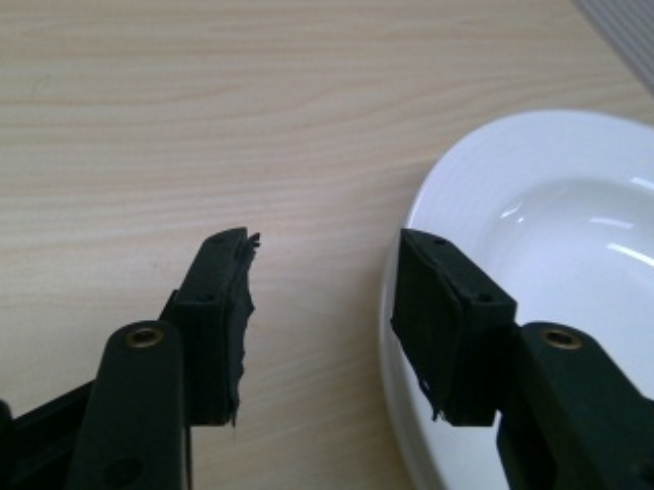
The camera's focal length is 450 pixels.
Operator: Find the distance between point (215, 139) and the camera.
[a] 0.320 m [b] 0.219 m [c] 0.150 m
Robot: [b]
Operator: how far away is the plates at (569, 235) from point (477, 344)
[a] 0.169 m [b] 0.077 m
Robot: [a]
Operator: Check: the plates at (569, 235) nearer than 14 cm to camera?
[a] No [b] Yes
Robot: [a]
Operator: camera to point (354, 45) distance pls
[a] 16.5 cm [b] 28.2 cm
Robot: [b]
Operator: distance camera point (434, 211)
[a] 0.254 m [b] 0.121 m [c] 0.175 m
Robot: [c]
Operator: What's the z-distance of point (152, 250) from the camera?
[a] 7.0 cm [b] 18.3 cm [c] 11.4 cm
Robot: [b]
